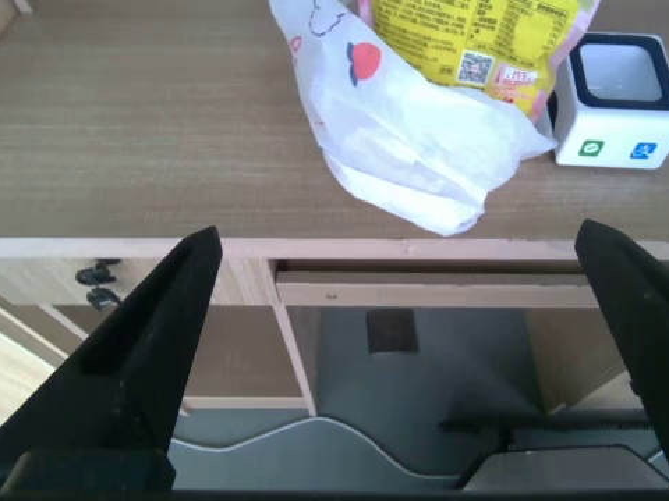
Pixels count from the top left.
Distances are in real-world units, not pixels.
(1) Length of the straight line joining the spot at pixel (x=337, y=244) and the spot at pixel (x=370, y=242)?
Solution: ~2.5 cm
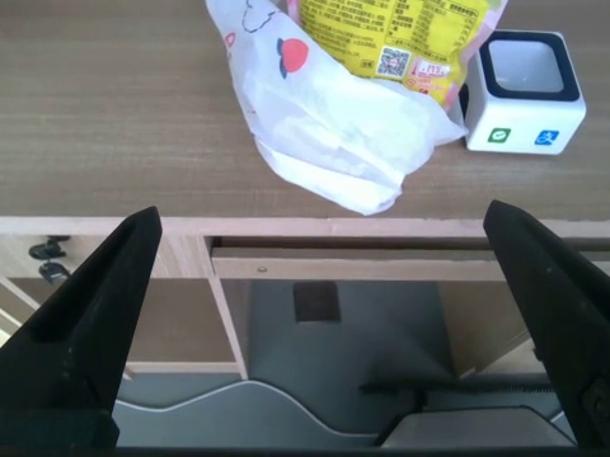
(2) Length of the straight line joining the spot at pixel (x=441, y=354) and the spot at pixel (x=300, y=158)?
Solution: ~81.7 cm
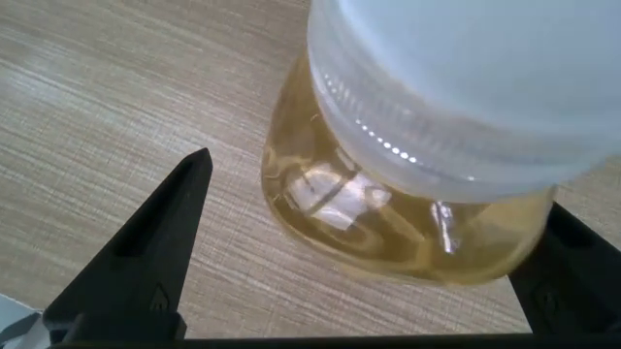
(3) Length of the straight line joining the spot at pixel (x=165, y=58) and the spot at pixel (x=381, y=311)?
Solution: ~23.1 cm
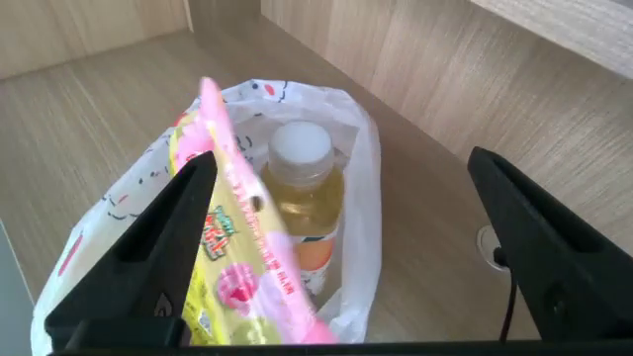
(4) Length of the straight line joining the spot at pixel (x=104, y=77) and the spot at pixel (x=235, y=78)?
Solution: ~18.7 cm
